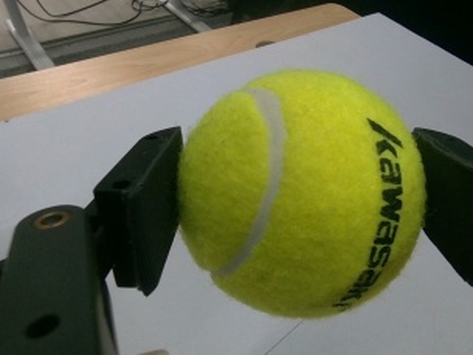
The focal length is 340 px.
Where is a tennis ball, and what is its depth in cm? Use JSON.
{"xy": [303, 179], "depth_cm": 7.6}
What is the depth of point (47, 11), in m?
1.728
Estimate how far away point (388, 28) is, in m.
0.584
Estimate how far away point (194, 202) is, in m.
0.089
